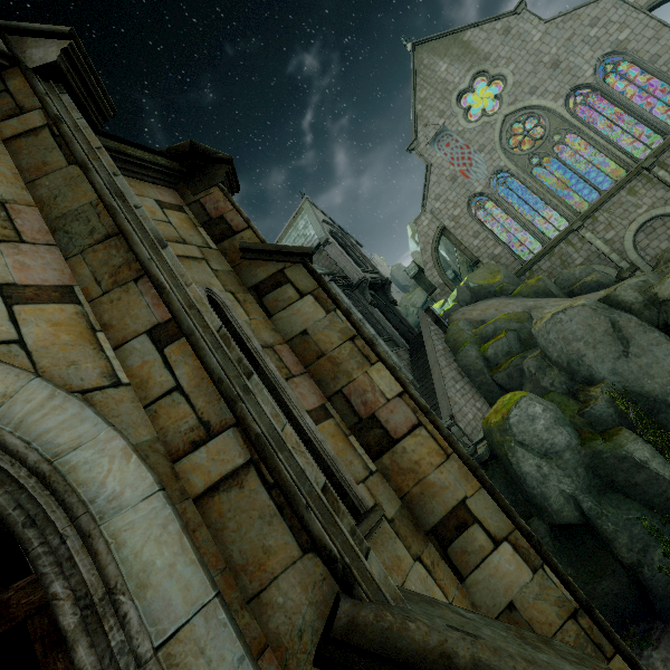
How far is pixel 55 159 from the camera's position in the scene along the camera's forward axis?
3135 millimetres

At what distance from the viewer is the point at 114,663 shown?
1.45 m

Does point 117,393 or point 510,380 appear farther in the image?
point 510,380

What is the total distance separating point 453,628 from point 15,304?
10.7 feet

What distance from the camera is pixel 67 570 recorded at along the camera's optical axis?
5.13 ft

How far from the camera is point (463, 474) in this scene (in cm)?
405

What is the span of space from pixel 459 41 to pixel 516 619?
36.9 meters

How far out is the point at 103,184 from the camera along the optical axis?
118 inches

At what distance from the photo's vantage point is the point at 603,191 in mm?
24538

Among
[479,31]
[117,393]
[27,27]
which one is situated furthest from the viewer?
[479,31]

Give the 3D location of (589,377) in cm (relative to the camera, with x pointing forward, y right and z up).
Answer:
(1319, 930, -158)

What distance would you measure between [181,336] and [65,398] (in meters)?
0.76

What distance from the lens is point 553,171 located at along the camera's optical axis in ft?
167

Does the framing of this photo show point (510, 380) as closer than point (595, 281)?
Yes

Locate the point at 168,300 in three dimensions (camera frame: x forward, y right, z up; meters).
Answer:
(2.57, -1.21, 0.24)

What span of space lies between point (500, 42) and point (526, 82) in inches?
149

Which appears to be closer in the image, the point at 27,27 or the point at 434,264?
the point at 27,27

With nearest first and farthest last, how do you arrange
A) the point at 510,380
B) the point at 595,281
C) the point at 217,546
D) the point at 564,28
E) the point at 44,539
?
the point at 44,539 < the point at 217,546 < the point at 510,380 < the point at 595,281 < the point at 564,28

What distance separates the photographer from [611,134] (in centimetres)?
3763

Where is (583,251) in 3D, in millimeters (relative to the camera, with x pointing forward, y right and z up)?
(25253, 17376, 5820)

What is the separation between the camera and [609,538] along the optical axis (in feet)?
34.7

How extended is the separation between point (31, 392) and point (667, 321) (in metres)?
17.1

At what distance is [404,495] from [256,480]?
7.64 ft
